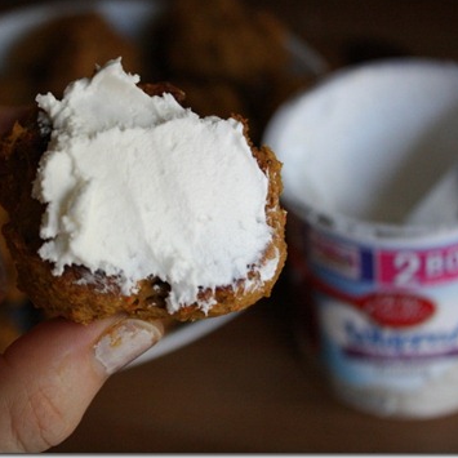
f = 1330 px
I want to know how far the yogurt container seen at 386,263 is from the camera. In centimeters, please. 39.1 cm.
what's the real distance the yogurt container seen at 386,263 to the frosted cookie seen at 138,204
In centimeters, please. 11.9 cm.
